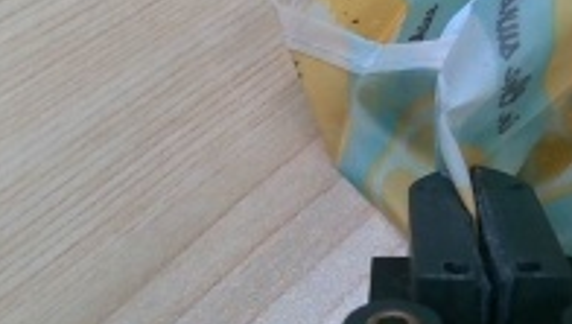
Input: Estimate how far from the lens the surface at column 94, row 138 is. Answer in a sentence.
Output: Its depth is about 5.9 inches.
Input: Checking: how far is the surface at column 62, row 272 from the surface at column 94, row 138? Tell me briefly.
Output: About 1.2 inches apart.
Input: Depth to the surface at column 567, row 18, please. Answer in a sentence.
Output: I'd estimate 3.6 inches.
